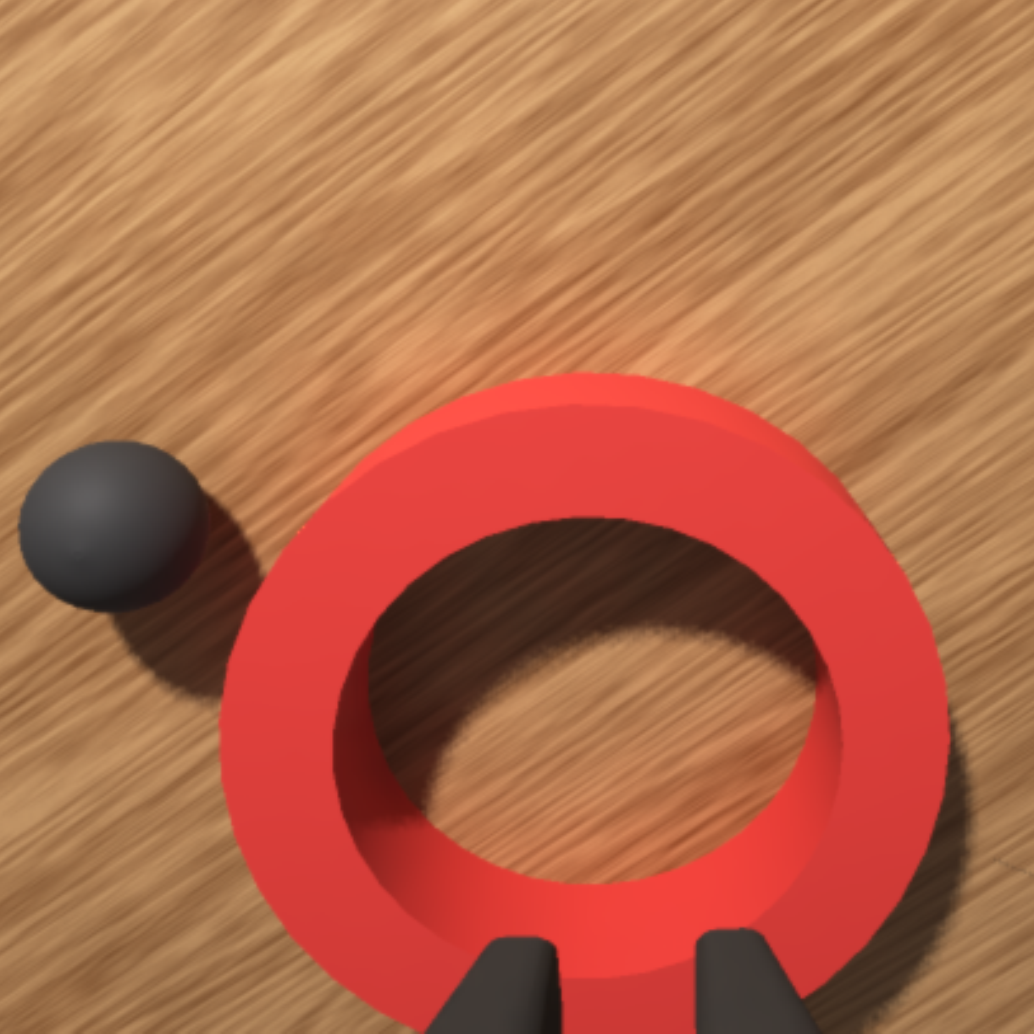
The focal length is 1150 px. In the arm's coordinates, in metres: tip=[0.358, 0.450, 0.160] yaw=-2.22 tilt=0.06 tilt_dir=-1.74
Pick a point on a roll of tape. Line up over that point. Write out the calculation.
Roll of tape: pixel (621, 936)
Spot straight below the gripper: (626, 652)
Gap right in the picture: about -0.004 m
Gap up in the picture: about -0.044 m
Picture right, in the arm's axes = (cos(yaw), sin(yaw)) = (cos(-2.22), sin(-2.22)) = (-0.605, -0.797)
Picture up, in the arm's axes = (-sin(yaw), cos(yaw)) = (0.797, -0.605)
Move = gap right * picture right + gap up * picture up = -0.004 * (-0.605, -0.797) + (-0.044) * (0.797, -0.605) = (-0.033, 0.030) m
Target = tip + move = (0.358, 0.450) + (-0.033, 0.030) = (0.325, 0.480) m
Length of the move = sqrt((-0.033)^2 + 0.030^2) = 0.045 m
Lined up before moving (within 0.02 m)? 0.045 >= 0.02, so no
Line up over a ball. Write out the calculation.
Ball: pixel (115, 527)
Spot straight below the gripper: (626, 652)
Gap right in the picture: about -0.069 m
Gap up in the picture: about 0.034 m
Picture right, in the arm's axes = (cos(yaw), sin(yaw)) = (cos(-2.22), sin(-2.22)) = (-0.605, -0.797)
Picture up, in the arm's axes = (-sin(yaw), cos(yaw)) = (0.797, -0.605)
Move = gap right * picture right + gap up * picture up = -0.069 * (-0.605, -0.797) + 0.034 * (0.797, -0.605) = (0.069, 0.034) m
Target = tip + move = (0.358, 0.450) + (0.069, 0.034) = (0.427, 0.484) m
Length of the move = sqrt(0.069^2 + 0.034^2) = 0.077 m
Lined up before moving (within 0.02 m)? 0.077 >= 0.02, so no
